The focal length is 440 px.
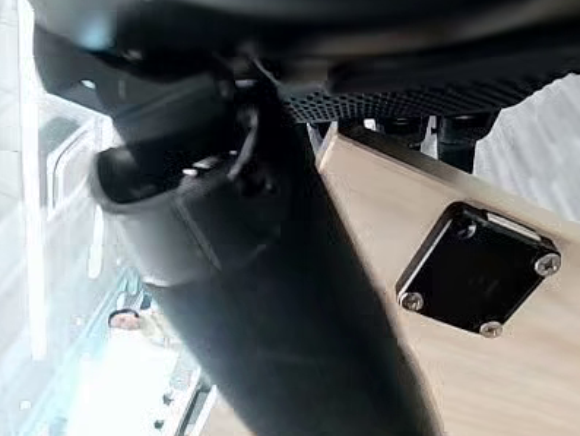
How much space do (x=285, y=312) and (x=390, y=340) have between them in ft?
0.072

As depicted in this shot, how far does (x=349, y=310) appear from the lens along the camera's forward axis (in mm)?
70

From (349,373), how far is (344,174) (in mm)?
61

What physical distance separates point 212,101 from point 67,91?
0.019 m

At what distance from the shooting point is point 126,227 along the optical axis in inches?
2.50

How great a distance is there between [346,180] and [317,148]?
0.012 metres

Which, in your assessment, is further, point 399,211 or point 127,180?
point 399,211

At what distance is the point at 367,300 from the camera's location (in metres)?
0.072

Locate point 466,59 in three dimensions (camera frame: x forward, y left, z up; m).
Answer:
(0.057, -0.023, 0.021)

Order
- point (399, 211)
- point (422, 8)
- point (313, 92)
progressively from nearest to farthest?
1. point (422, 8)
2. point (313, 92)
3. point (399, 211)

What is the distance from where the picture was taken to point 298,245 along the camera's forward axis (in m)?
0.065

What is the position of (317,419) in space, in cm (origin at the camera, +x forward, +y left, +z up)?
(7.3, -0.5, -3.3)

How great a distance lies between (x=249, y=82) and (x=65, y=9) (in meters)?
0.023

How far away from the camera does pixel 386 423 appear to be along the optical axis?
0.245ft

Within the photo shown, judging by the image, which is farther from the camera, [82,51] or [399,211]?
[399,211]

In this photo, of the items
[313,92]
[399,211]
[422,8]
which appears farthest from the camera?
[399,211]

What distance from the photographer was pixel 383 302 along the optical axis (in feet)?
0.257

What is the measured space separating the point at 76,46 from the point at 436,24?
0.045 metres

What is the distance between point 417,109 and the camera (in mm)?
76

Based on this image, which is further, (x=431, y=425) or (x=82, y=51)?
(x=431, y=425)

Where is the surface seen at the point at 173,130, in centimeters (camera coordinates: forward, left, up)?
(6.4, 1.6, 1.2)

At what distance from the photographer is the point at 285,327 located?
67 millimetres

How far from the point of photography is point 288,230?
0.064 metres
